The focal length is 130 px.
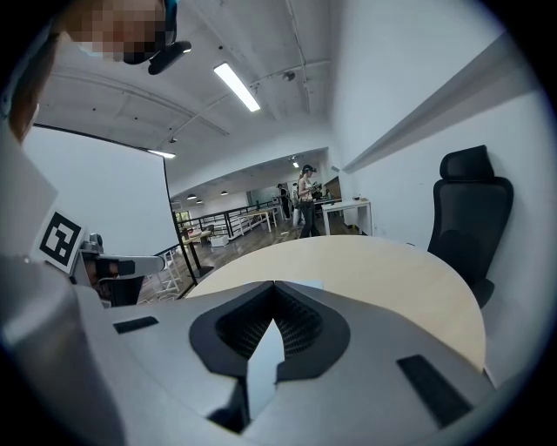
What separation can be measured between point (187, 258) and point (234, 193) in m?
4.08

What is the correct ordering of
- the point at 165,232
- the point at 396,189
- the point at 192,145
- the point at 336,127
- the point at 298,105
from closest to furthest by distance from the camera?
the point at 165,232, the point at 396,189, the point at 336,127, the point at 298,105, the point at 192,145

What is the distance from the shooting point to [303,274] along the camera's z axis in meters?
0.49

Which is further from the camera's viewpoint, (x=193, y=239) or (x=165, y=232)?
(x=193, y=239)

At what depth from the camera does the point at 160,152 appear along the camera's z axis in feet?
8.29

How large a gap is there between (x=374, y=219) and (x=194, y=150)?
555.2 centimetres

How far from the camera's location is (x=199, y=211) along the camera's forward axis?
4.95m

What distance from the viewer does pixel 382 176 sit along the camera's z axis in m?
1.37

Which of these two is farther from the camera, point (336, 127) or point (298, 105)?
point (298, 105)

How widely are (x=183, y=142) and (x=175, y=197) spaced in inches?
101.27

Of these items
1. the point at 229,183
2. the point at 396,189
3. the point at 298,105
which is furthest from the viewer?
the point at 229,183

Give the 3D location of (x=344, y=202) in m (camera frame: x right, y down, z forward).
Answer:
(1.321, -0.331, 2.423)

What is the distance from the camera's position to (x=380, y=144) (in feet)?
3.85

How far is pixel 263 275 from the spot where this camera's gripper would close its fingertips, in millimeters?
476

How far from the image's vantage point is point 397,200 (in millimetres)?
1153

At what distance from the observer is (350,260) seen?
1.666 feet

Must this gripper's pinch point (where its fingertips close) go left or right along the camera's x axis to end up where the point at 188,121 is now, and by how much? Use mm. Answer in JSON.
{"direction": "left", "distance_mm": 1754}

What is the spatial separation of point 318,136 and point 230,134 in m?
2.59

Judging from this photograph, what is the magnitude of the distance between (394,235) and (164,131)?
17.770ft

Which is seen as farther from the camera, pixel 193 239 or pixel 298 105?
pixel 298 105

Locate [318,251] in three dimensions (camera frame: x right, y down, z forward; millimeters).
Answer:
(219, 166, 660)

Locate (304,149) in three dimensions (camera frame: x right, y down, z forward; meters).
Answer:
(0.687, -1.764, 3.073)

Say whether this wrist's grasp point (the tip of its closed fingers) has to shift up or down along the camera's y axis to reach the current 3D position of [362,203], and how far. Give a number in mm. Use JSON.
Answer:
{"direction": "up", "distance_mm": 315}

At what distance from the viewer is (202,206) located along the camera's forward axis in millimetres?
4920

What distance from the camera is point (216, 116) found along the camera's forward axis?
262.9cm

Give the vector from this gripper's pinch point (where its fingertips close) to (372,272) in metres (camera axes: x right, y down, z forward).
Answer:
(0.340, 0.132, 0.281)

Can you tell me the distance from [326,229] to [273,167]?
3512mm
